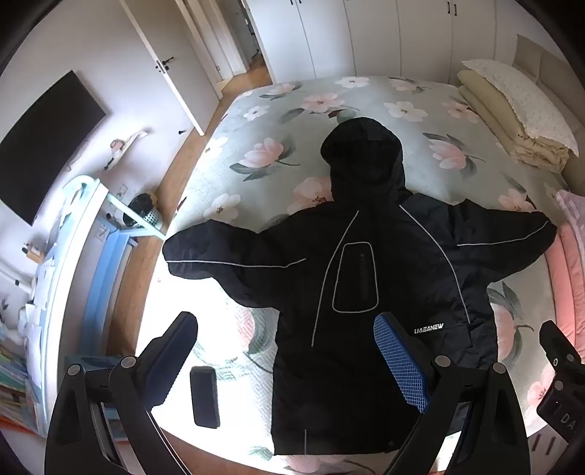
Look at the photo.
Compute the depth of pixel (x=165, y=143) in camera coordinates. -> 68.2 inches
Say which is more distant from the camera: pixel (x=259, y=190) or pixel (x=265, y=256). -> Pixel (x=259, y=190)
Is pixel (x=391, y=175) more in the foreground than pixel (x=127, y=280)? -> Yep
